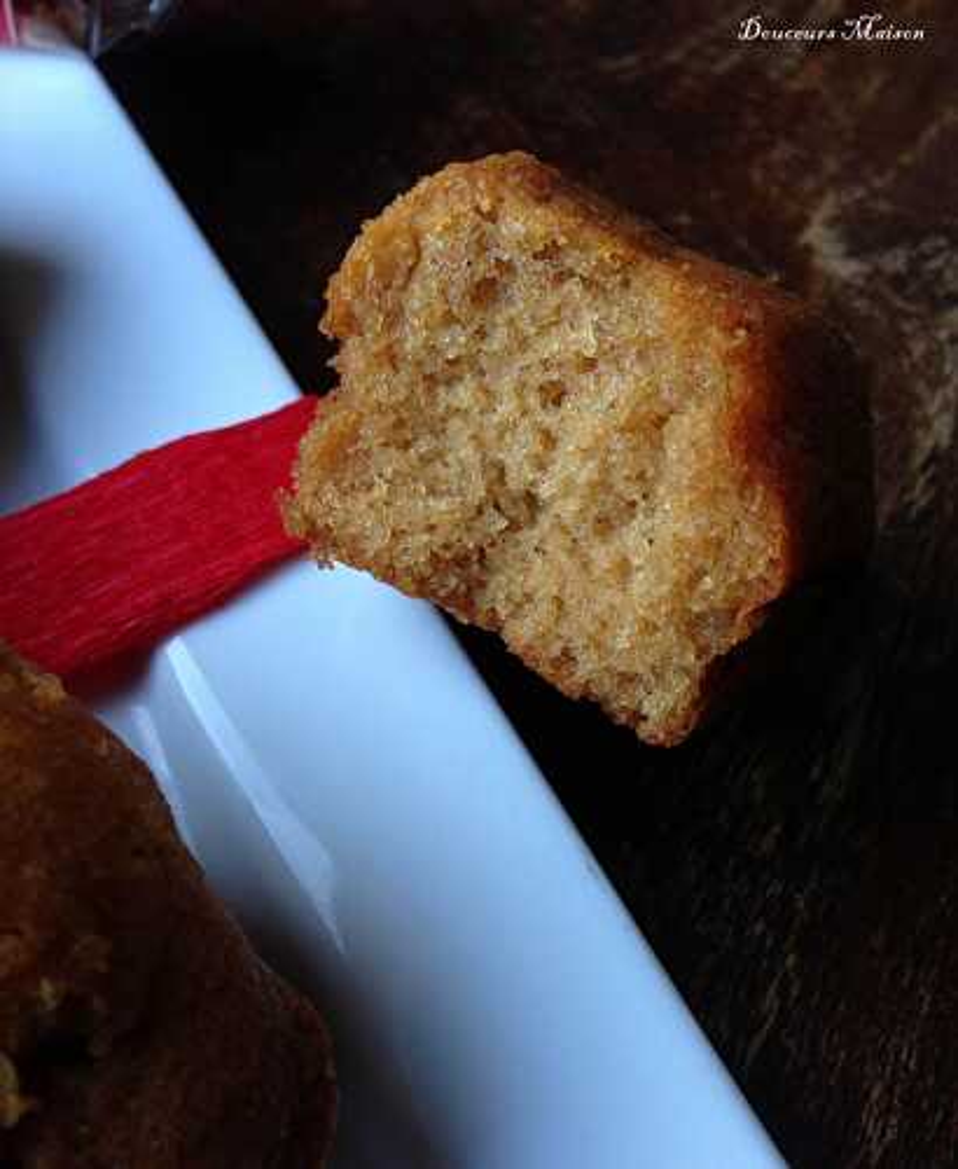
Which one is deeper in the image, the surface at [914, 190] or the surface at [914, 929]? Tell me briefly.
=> The surface at [914, 190] is farther.
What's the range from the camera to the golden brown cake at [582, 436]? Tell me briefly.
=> 10 in or so.
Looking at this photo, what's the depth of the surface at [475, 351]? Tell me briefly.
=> 11 in, roughly.
